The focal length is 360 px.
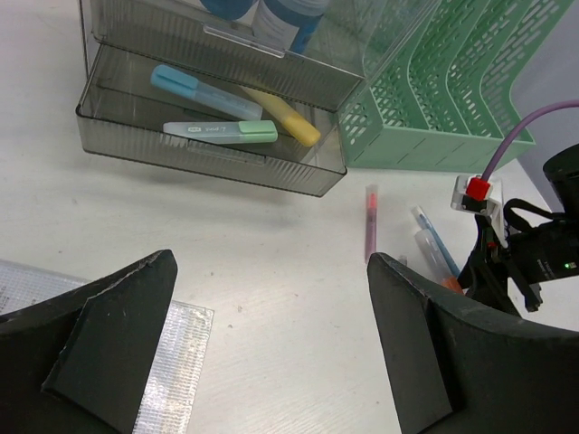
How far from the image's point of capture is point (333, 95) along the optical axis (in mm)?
349

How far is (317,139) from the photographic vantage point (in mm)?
396

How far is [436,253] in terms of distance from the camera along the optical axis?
0.487 metres

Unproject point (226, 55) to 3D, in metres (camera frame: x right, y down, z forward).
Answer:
(-0.049, -0.144, 0.309)

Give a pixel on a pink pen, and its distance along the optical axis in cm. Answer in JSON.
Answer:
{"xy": [370, 221], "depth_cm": 47.3}

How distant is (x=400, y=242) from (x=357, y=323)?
5.54 inches

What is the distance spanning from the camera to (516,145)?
56.0cm

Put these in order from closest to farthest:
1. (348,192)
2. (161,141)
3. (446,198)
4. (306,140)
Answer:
(161,141) < (306,140) < (348,192) < (446,198)

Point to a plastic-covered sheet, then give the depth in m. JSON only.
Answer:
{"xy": [172, 362], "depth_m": 0.311}

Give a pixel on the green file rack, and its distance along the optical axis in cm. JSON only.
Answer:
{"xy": [425, 90], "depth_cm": 66.9}

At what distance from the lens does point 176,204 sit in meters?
0.381

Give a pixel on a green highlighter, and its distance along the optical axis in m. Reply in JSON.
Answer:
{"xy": [222, 132], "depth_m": 0.353}

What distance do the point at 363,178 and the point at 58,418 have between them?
0.477 meters

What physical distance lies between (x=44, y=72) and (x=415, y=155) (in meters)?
0.483

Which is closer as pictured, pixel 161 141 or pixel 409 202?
pixel 161 141

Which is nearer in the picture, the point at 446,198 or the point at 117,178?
the point at 117,178

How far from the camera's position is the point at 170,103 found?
0.360 m

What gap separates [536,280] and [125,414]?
1.310 feet

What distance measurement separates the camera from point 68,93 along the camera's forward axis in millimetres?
389

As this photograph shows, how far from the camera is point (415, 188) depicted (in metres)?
0.546

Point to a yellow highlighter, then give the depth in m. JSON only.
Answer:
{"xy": [285, 116], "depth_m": 0.387}

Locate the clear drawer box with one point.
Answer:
(199, 149)

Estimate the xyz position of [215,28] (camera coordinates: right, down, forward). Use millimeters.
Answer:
(-54, -156, 286)
